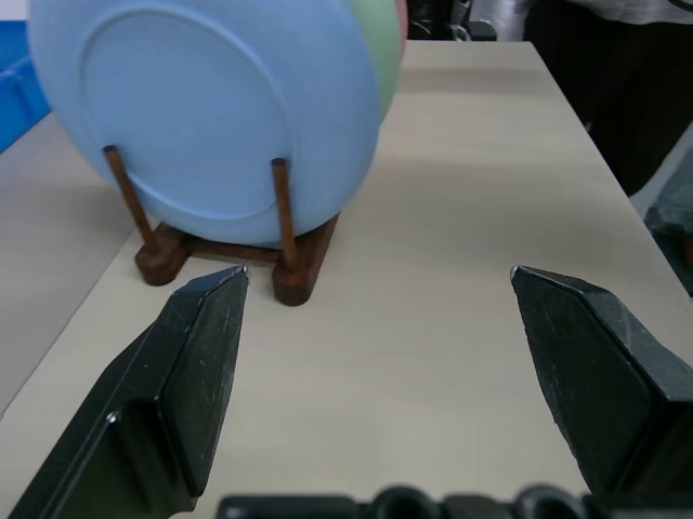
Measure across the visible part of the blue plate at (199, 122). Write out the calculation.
Physical span ≈ 17.6 cm
Opposite edges: (61, 122), (379, 122)
Span in pixels = 379 - 61 = 318 px
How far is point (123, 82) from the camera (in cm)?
20.5
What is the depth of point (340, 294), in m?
0.27
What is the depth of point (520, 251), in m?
0.29
